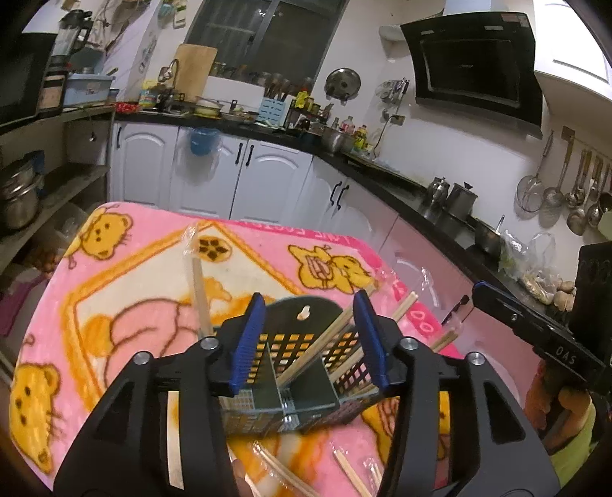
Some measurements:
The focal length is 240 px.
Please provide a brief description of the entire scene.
The photo shows a kitchen with pale cabinets, a dark countertop and a black range hood on the wall. In the foreground, a perforated basket with several compartments stands on a pink cloth printed with cartoon animals, with slender wrapped sticks in and around it. Black gripper jaws with blue tips extend into view from the bottom of the image.
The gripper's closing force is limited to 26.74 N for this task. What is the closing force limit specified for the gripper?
26.74 N.
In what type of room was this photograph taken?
A kitchen.
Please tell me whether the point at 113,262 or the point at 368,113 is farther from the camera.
My answer is the point at 368,113.
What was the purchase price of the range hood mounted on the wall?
The photo cannot show its price.
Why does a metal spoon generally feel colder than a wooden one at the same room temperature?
Metal conducts heat away from the hand more quickly than wood does.
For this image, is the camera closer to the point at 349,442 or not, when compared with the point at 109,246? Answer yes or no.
Yes.
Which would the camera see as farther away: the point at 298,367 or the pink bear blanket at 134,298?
The more distant is the pink bear blanket.
